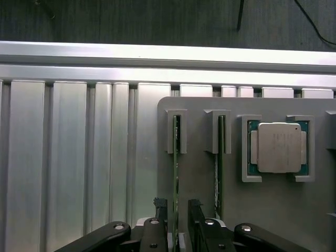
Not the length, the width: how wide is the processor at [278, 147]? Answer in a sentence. Width-wise, the processor at [278, 147] comes in at 5.2 centimeters.
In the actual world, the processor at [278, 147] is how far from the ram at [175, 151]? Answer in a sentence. From the processor at [278, 147] to the ram at [175, 151] it is 8.9 centimeters.
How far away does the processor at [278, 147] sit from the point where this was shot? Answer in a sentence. The picture puts the processor at [278, 147] at a depth of 17.6 centimeters.
